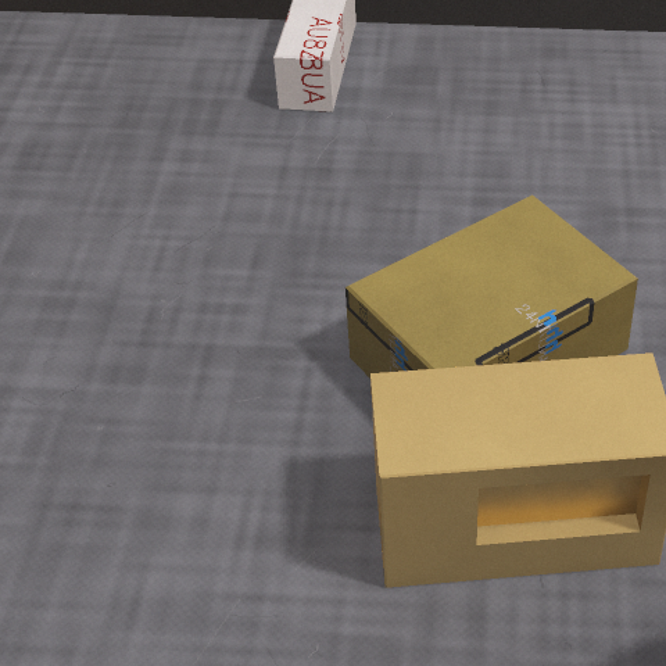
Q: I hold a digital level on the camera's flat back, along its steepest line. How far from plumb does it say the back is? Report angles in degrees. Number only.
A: 45
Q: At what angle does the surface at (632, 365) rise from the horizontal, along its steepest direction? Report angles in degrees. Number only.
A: 0
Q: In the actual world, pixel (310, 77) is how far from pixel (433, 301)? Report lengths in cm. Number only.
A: 15
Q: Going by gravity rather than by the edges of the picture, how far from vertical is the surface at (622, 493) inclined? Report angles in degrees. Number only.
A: 0
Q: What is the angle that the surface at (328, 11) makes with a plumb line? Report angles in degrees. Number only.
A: 90
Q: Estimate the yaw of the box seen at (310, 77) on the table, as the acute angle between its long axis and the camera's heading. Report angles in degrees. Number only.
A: 12
